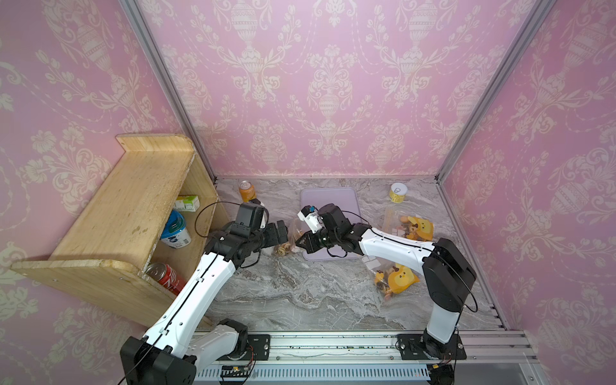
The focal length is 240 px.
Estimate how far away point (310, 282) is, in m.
0.893
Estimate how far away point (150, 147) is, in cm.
69.6
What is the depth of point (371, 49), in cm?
80.0
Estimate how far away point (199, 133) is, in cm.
106.6
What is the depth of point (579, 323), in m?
0.621
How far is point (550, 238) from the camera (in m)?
0.698
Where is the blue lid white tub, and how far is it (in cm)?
(175, 235), 68.3 cm
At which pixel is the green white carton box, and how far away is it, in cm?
(183, 202), 79.3 cm
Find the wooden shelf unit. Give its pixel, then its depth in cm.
(158, 204), 58.2 cm
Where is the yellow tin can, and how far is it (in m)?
(397, 192), 1.094 m
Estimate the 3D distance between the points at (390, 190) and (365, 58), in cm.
55.9
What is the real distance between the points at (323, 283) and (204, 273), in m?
0.516
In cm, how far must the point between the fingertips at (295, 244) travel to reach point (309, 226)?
10.7
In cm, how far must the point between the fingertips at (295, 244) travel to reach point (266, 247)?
16.3
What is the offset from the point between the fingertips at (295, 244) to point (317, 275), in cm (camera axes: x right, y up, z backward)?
7.6, -13.4, -7.5
